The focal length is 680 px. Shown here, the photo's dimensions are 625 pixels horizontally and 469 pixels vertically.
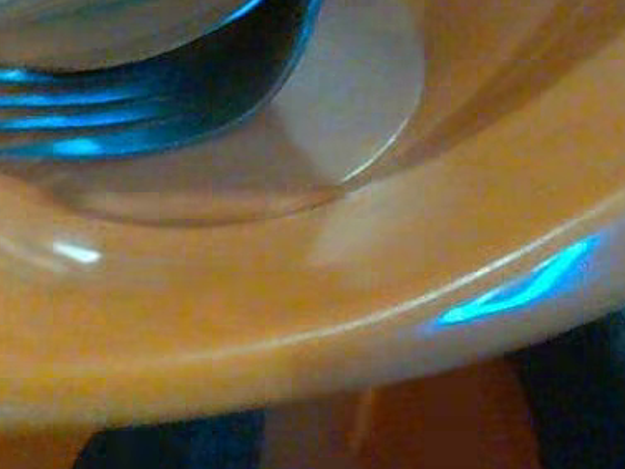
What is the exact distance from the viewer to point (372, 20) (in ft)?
0.383

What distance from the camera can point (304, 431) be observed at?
0.089m

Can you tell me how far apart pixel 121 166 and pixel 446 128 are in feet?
0.171

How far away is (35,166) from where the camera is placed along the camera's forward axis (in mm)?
109

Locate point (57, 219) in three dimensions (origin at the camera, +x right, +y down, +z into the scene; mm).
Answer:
(-38, -2, 100)

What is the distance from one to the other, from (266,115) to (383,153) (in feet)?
0.068

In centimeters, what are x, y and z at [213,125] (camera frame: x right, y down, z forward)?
(-1.6, -1.8, 11.2)

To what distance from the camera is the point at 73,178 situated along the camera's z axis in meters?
0.108

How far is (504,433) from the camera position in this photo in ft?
0.277

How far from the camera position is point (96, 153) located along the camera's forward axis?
0.362 feet

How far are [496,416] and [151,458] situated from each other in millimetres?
44

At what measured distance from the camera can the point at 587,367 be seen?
0.228ft

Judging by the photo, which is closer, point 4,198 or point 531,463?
point 531,463

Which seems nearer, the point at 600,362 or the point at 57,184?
the point at 600,362

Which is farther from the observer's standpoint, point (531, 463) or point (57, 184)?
point (57, 184)

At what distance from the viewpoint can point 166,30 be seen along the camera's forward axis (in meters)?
0.112

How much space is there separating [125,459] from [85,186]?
0.053 metres

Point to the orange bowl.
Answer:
[284,312]
